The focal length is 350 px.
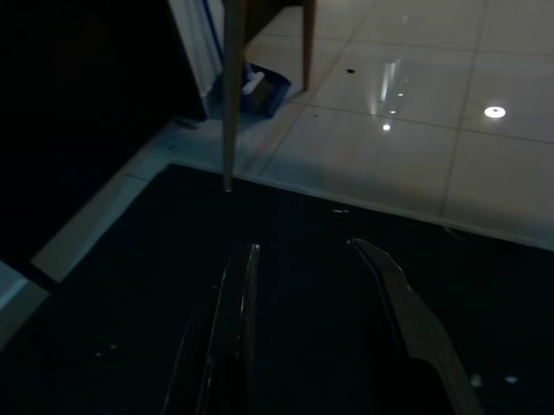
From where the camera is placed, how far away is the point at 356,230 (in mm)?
953

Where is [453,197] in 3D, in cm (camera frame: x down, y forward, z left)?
(-2.1, 98.7, -48.0)

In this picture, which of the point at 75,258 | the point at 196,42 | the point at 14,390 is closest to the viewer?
the point at 14,390

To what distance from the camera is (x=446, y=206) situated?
3.192 feet

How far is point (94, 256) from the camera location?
3.351 feet

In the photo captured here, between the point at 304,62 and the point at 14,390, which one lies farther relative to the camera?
the point at 304,62

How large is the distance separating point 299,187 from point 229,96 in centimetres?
34.9

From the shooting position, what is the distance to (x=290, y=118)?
1321 millimetres

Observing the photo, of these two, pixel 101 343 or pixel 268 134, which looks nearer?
pixel 101 343

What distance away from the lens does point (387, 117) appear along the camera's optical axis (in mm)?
1253

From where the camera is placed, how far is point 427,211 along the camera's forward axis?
38.13 inches

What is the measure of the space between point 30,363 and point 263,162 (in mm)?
824

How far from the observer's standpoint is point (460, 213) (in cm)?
95.3

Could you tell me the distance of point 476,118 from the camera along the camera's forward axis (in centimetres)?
118.4

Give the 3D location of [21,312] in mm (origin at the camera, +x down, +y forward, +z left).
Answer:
(276, 915, 666)

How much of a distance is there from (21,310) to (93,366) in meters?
0.267

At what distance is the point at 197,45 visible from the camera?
1246 millimetres

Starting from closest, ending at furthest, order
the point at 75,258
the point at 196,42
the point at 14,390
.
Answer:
the point at 14,390 → the point at 75,258 → the point at 196,42

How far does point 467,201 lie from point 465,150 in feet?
0.700

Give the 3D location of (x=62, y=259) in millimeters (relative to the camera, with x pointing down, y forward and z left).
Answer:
(159, 1030, 631)

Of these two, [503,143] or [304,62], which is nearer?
[503,143]

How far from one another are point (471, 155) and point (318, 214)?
509 mm

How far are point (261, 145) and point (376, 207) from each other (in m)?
0.466
